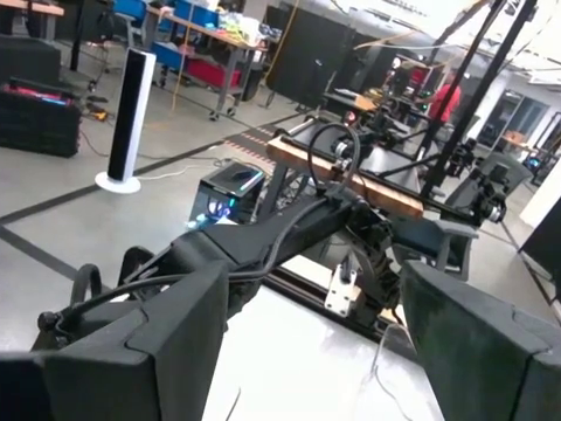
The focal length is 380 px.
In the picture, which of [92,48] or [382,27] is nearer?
[382,27]

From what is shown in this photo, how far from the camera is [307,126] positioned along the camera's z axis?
240.0 cm

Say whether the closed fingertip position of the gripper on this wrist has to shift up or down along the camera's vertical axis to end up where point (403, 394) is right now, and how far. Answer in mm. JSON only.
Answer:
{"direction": "down", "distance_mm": 304}

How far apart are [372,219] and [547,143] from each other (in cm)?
520.6

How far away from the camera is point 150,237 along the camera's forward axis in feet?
7.718

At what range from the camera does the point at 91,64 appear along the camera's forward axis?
4912 millimetres

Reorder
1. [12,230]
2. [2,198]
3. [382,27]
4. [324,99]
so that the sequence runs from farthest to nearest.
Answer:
[382,27], [324,99], [2,198], [12,230]

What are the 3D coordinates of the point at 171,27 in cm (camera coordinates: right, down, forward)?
(-146.9, -246.0, 509.8)

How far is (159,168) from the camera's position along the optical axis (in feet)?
10.732

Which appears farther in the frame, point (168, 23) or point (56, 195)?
point (168, 23)

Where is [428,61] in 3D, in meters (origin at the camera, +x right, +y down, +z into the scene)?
(1.321, -1.330, 3.361)

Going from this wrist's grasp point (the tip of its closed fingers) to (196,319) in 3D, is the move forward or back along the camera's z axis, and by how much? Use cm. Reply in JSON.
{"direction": "back", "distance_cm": 3.1}

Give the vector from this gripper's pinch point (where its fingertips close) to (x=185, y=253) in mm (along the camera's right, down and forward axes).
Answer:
(-90, 16, 206)

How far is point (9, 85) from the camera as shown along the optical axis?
2.606m

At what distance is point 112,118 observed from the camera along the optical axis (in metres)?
3.852

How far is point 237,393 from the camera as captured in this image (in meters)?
0.552

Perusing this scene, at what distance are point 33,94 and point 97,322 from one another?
9.808ft

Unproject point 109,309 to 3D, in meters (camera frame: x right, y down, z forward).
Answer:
(-0.127, 0.073, 0.280)

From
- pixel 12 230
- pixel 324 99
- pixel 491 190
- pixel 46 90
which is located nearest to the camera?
pixel 491 190

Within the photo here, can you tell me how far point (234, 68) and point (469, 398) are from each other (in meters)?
5.393

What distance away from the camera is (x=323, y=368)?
64.8 centimetres

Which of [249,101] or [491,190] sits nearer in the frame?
[491,190]

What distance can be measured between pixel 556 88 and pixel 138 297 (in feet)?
17.859

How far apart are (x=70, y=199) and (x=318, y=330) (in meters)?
2.225

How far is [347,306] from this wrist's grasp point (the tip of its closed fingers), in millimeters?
723

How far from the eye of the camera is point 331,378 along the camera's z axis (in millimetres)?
635

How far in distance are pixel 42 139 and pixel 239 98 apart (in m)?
3.353
